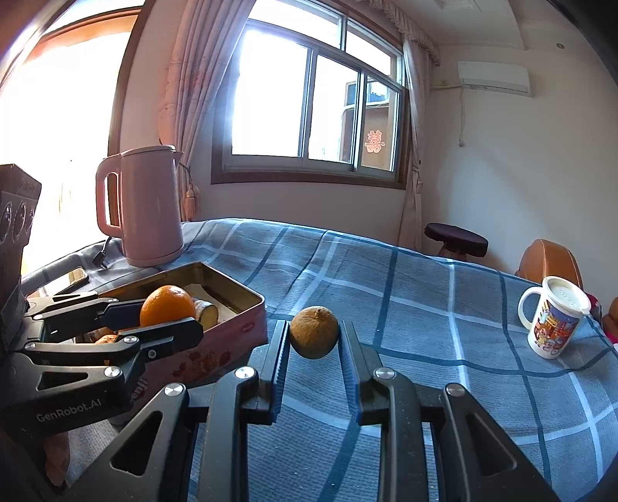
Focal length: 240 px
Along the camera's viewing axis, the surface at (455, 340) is 0.247 m out.
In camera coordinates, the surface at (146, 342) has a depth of 0.095 m.
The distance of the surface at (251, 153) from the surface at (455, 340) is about 1.346 m.
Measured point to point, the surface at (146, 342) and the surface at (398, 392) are 0.116 m apart.
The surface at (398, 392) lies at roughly 0.066 m from the camera.
